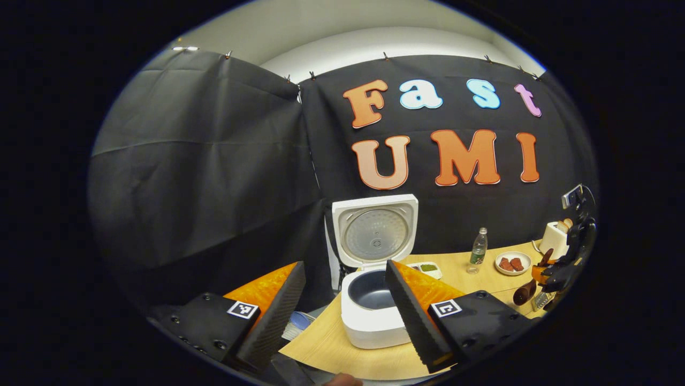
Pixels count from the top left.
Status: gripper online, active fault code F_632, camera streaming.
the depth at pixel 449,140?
About 676 mm

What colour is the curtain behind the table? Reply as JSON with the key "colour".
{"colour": "black"}

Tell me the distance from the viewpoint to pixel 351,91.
About 921 mm

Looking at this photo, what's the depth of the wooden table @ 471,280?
About 430 mm

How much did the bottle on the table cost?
Can't tell from the photo.

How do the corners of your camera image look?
The corners are black, with the scene showing only inside a rounded fisheye view.

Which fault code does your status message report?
F_632

